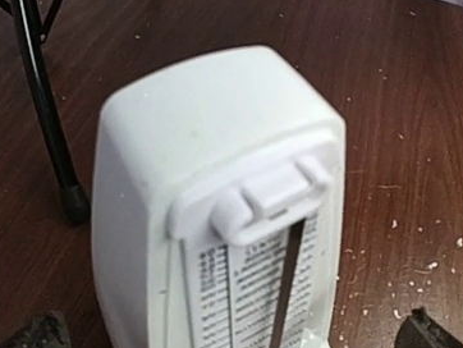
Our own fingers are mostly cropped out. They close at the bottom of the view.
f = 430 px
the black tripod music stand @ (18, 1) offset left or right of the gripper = left by 0.133m
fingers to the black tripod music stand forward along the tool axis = 0.181m
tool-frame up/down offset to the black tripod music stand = up by 0.055m
